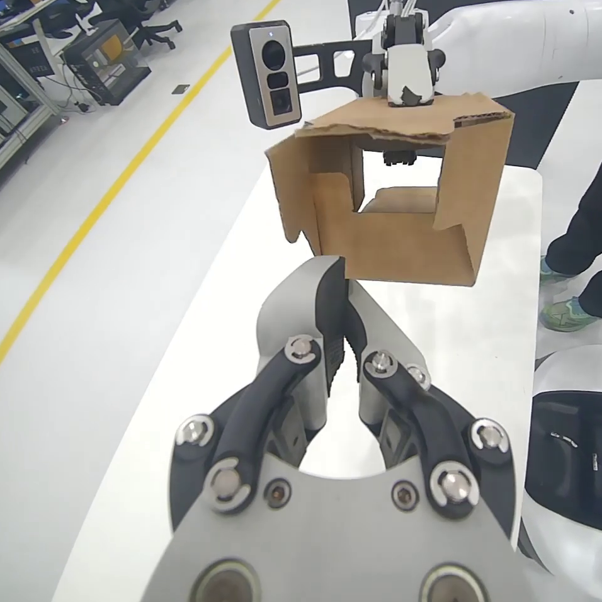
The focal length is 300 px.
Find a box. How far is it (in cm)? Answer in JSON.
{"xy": [411, 235], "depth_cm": 14.5}
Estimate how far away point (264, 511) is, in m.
0.061
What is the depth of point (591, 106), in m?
1.569
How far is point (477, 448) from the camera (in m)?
0.073
